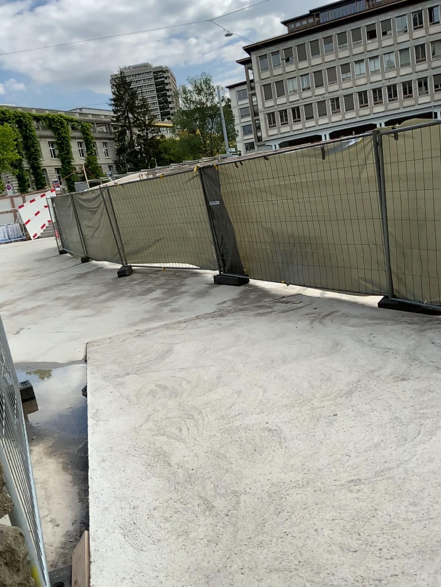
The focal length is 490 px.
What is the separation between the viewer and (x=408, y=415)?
288cm

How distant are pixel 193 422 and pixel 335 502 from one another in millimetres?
1315

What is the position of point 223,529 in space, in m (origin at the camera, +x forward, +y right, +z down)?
(2.11, 0.01, 1.03)

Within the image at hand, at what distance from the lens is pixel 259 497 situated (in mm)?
2301

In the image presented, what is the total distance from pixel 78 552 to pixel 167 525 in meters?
0.44

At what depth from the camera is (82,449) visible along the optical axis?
3.61 metres

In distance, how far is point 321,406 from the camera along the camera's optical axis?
3.20 m

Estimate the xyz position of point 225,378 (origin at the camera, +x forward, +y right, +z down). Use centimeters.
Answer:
(403, 3, 71)

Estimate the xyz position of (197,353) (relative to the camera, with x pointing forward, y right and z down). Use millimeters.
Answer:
(4871, -238, 613)

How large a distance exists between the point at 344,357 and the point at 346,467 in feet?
5.43

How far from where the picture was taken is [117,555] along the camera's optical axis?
2061 millimetres

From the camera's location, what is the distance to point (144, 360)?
5.00m

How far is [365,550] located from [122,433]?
1872 millimetres

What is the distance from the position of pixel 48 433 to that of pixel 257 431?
186 cm

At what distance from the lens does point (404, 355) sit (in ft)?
12.6

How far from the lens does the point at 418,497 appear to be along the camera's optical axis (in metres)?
2.12

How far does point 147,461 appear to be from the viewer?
284cm
